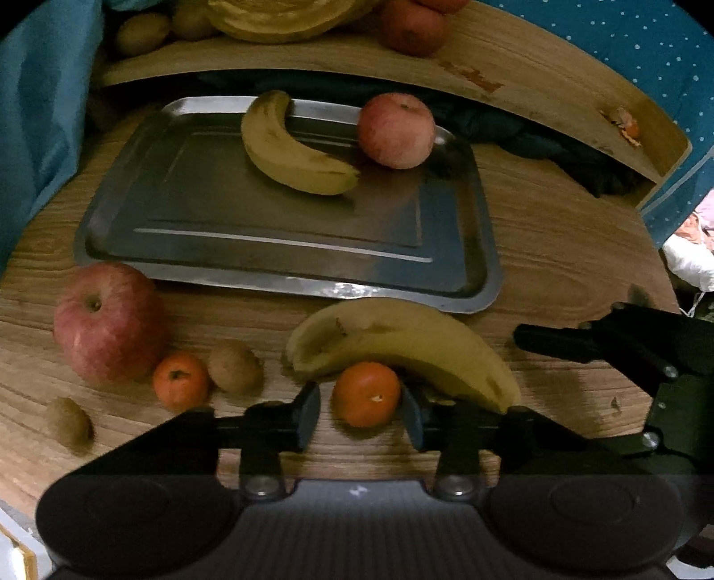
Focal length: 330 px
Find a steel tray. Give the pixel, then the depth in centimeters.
286,268, 19.6 cm
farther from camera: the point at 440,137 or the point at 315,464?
The point at 440,137
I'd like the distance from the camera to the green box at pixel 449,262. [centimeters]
Not in this picture
